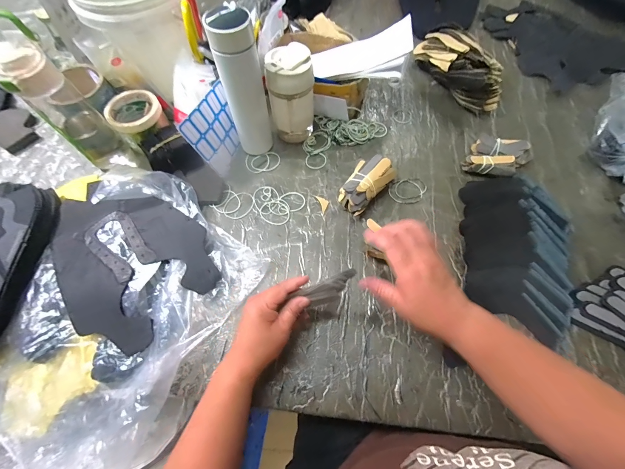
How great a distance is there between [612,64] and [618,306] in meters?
0.61

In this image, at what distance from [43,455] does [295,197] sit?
474mm

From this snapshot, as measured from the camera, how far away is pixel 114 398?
349mm

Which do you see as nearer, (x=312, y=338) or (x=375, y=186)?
(x=312, y=338)

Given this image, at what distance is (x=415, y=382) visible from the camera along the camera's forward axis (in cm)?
37.1

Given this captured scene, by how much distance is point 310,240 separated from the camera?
1.538 ft

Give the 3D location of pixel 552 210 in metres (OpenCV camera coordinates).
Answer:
(0.396, -0.040, 0.441)

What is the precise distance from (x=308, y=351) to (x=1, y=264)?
0.46 m

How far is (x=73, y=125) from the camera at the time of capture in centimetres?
45.6

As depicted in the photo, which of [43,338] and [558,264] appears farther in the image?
[558,264]

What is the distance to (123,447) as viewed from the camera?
13.69 inches

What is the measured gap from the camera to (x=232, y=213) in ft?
1.61

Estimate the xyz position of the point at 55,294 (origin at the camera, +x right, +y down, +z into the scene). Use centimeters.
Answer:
(-38.0, 8.8, 39.6)

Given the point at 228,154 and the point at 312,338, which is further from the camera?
the point at 228,154

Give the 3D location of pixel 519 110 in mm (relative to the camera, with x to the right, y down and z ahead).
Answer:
(445, -266, 576)

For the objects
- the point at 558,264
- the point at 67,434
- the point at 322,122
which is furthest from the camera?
the point at 322,122

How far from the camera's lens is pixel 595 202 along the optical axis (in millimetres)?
487

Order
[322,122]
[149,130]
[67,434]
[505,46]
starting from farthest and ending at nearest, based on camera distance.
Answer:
1. [505,46]
2. [322,122]
3. [149,130]
4. [67,434]

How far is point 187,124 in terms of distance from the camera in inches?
17.33

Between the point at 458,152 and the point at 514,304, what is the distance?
0.30 metres

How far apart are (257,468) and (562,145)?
1.24m

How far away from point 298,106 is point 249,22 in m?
0.15

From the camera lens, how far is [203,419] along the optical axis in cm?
28.5
